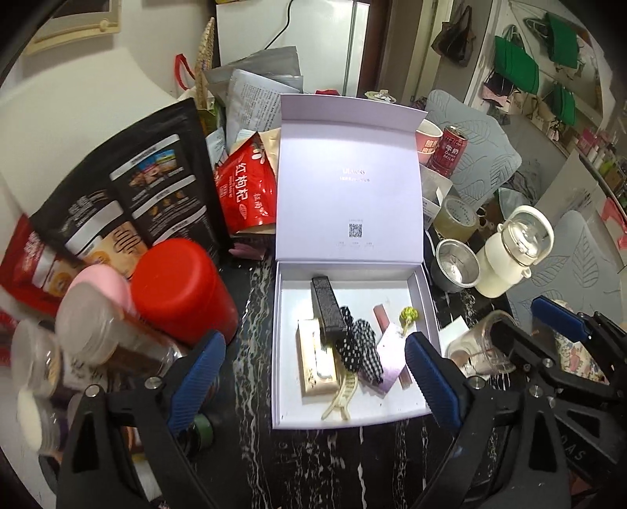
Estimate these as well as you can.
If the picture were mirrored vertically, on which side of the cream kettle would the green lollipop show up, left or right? Left.
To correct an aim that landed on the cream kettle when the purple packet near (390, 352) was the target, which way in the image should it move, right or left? Left.
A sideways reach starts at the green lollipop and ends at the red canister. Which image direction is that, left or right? Left.
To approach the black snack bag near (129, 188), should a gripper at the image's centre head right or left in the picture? Left.
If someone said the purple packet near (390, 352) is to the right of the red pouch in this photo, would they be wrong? No.
